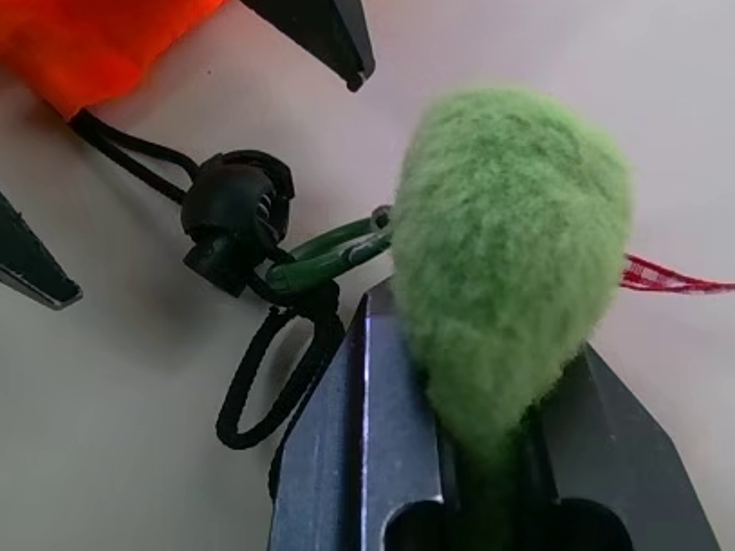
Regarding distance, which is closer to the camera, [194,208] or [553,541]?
[553,541]

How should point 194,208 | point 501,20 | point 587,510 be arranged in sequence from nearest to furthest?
point 587,510
point 194,208
point 501,20

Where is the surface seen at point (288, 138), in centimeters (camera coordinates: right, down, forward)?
(-1.5, -2.5, 13.2)

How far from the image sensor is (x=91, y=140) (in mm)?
131

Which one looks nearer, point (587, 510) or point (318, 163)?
point (587, 510)

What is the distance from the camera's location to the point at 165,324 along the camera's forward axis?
0.114 meters

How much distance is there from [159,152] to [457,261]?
8.1 centimetres

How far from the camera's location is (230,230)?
3.96 inches

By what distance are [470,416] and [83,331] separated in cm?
7.0

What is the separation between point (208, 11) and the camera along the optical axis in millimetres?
144

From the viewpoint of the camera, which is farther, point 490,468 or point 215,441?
point 215,441

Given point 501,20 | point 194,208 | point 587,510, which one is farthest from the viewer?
point 501,20

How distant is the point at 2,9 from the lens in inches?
4.86

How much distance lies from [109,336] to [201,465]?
0.026 meters

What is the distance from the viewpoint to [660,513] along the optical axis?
0.192 ft

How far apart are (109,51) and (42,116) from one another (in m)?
0.018

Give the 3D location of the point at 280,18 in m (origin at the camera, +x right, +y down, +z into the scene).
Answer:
(-0.015, -0.044, 0.120)

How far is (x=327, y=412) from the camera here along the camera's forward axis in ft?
0.216

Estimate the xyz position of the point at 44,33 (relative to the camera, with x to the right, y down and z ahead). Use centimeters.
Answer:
(-5.7, -4.3, 12.5)

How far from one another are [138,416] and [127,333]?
0.046ft

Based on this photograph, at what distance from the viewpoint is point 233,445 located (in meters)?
0.104

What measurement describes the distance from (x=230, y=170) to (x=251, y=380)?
32 millimetres

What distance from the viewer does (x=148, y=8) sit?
0.134 meters
